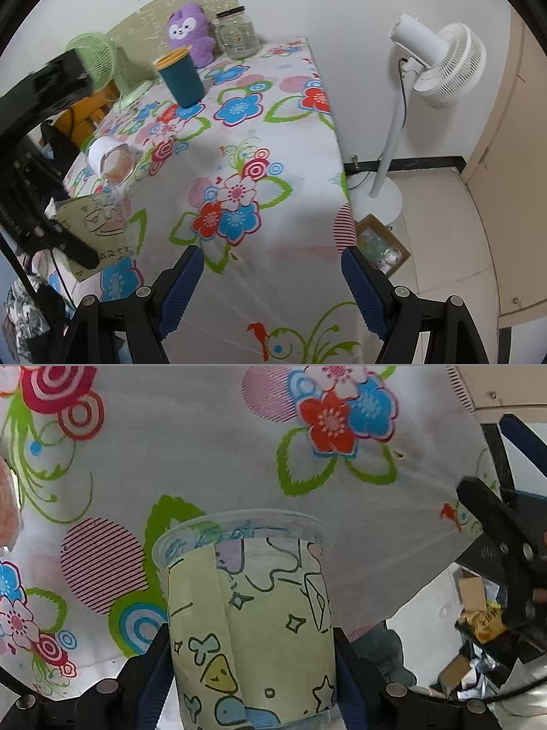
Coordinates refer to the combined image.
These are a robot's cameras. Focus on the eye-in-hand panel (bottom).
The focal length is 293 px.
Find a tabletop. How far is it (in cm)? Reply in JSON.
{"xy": [198, 412], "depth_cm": 14.1}
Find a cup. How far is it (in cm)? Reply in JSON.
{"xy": [253, 627], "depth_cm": 8.4}
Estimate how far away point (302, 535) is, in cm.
9.8
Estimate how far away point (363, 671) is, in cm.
8.2
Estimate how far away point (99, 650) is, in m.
0.175
